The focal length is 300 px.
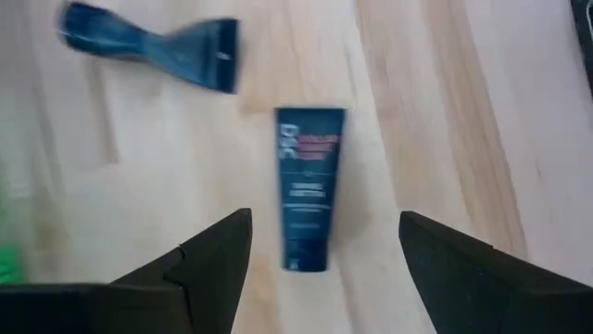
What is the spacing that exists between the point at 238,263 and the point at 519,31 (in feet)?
0.766

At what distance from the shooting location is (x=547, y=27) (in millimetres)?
200

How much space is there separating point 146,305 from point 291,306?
168 mm

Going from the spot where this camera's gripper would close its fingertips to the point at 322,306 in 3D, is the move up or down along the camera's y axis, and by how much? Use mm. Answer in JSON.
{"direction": "down", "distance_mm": 71}

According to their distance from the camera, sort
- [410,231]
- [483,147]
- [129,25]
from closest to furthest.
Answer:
1. [410,231]
2. [129,25]
3. [483,147]

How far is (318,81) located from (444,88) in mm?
85

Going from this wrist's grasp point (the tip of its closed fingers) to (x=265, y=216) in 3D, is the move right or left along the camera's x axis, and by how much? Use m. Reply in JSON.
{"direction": "left", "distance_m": 0.032}

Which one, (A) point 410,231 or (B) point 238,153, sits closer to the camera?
(A) point 410,231

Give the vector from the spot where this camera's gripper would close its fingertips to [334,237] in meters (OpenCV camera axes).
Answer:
(0.013, 0.026, 0.089)

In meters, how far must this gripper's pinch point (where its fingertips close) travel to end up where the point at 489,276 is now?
0.056

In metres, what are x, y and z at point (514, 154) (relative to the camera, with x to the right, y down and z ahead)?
(0.144, -0.010, 0.198)

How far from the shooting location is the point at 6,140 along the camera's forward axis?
0.661 ft

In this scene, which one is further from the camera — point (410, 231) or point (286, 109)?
point (286, 109)

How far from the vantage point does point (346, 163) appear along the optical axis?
0.654ft

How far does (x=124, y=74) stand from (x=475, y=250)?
0.732ft

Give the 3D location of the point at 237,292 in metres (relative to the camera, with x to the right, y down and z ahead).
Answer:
(-0.019, 0.037, 0.091)

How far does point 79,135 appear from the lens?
20.1 centimetres

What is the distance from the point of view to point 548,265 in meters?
0.196

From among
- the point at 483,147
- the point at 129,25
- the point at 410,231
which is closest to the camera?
the point at 410,231

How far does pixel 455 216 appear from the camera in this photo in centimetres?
19.8

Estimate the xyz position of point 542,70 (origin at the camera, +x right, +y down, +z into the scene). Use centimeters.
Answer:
(16.3, -6.6, 19.9)

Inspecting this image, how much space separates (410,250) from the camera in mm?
98

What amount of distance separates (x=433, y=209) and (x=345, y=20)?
5.47 inches

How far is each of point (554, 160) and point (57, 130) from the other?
1.098ft

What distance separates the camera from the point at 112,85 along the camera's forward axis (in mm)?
202

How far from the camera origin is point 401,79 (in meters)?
0.200

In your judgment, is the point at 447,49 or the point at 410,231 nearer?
the point at 410,231
